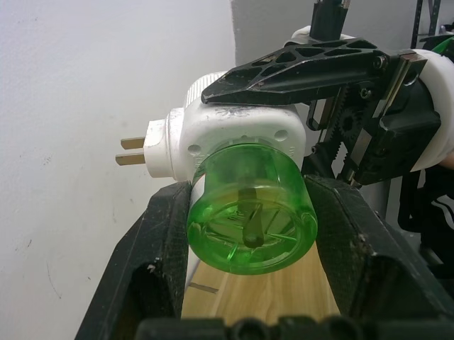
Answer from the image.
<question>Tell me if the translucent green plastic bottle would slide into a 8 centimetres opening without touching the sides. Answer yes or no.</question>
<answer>yes</answer>
